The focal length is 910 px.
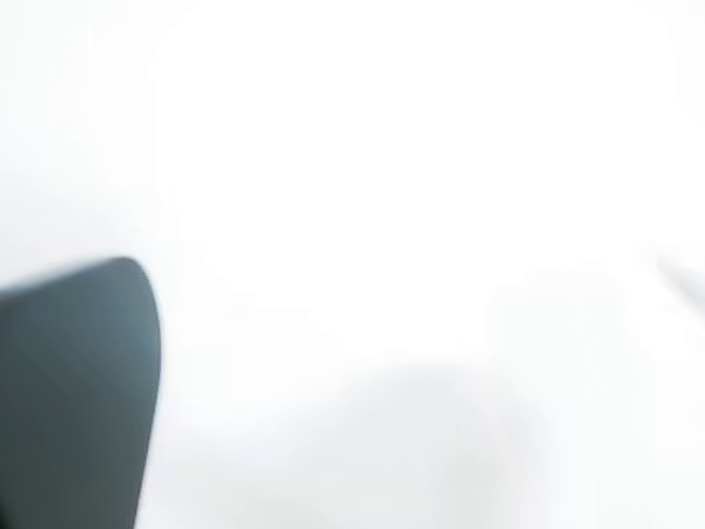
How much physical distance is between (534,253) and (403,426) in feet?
0.128

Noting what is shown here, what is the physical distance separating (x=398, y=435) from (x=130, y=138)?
0.258 ft

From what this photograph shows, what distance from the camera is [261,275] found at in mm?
173

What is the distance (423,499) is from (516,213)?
0.178ft

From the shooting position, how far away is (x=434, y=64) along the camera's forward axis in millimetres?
175

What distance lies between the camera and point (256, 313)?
17.1 centimetres

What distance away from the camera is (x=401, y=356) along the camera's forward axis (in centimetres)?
16.3

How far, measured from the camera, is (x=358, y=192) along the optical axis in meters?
0.172

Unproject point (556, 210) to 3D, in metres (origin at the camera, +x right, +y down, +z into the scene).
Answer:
(0.037, -0.010, 0.162)

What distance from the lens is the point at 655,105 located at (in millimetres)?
162

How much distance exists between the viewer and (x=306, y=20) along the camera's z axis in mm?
183

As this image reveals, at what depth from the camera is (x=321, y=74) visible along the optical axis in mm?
180

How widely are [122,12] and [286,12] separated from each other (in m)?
0.034

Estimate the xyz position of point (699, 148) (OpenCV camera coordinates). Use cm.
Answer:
(6.2, -2.1, 15.8)

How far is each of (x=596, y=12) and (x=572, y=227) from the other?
0.041 meters

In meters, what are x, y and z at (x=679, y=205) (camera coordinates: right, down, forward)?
(0.058, -0.010, 0.157)

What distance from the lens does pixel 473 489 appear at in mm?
154
